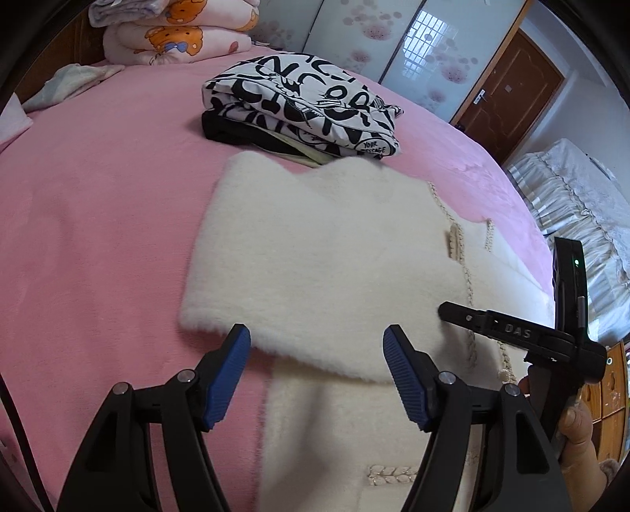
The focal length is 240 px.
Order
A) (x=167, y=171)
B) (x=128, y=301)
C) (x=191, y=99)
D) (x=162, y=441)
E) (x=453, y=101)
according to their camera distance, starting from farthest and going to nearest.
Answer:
(x=453, y=101) > (x=191, y=99) > (x=167, y=171) > (x=128, y=301) > (x=162, y=441)

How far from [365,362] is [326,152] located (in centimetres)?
28.0

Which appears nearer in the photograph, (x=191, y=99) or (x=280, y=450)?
(x=280, y=450)

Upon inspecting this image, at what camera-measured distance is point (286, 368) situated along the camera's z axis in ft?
0.508

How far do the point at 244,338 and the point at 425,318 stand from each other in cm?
17.0

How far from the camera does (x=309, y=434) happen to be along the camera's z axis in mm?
130

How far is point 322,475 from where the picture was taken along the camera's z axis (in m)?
0.114

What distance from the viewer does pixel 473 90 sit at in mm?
1251

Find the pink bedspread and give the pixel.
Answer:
[99, 221]

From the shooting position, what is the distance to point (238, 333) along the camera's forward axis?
0.105 m

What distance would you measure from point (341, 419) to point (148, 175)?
0.983ft

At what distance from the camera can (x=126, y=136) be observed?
0.235 meters

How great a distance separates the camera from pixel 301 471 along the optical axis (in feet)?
0.372

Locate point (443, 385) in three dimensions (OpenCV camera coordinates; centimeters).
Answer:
(4.5, 4.1, 6.8)

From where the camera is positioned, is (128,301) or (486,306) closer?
(128,301)

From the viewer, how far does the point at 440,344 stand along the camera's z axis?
19.7cm

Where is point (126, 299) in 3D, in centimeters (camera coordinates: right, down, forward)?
(-13.9, 2.4, 14.1)
